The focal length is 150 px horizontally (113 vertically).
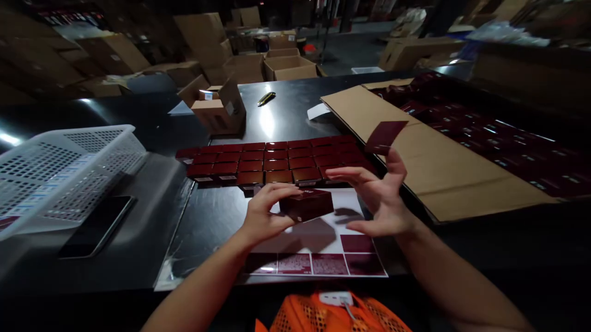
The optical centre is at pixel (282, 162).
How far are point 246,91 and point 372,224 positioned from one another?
95.7 cm

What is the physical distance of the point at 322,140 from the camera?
1.369ft

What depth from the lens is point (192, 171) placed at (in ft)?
1.219

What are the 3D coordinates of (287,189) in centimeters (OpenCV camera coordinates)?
(0.8, 5.2, 21.5)

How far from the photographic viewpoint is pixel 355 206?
0.336 meters

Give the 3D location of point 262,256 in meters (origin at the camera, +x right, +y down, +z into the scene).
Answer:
(-0.036, 0.232, 0.274)

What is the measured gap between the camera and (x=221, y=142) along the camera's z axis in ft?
1.754

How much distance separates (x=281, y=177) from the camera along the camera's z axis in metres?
0.337

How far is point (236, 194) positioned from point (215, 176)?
3.11 inches

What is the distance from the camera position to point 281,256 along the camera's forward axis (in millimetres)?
273

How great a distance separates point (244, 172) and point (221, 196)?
110 millimetres

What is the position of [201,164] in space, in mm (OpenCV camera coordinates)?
(-213, 4, 386)

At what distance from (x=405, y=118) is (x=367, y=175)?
0.365 meters

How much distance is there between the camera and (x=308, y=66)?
1634mm

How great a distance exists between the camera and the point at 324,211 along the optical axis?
0.727 ft

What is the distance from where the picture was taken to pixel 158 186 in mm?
529

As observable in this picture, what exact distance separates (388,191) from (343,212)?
0.172 m
